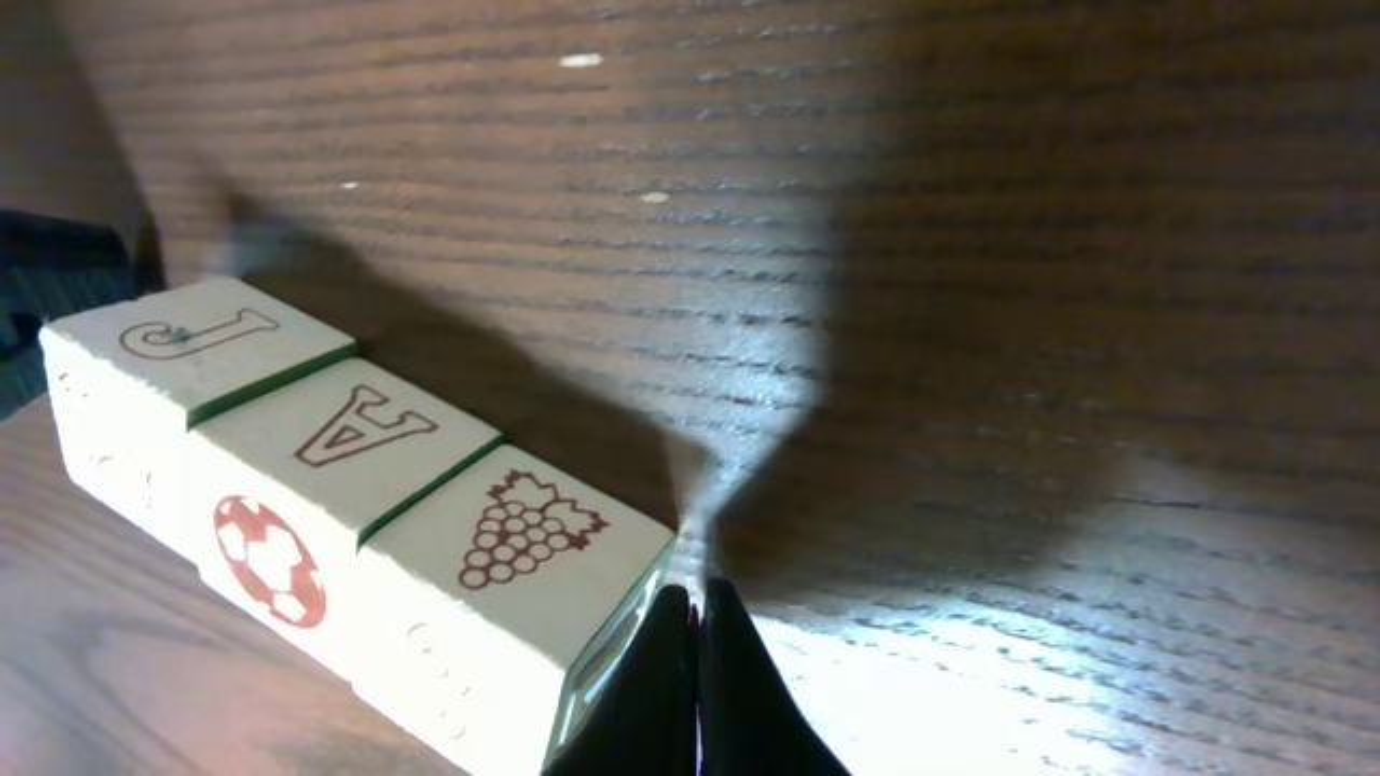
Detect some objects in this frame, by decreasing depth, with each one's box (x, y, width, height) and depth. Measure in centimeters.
- white toy block: [39, 278, 317, 278], 9.5 cm
- white toy block: [179, 360, 319, 317], 8.9 cm
- white toy block: [354, 446, 319, 330], 8.4 cm

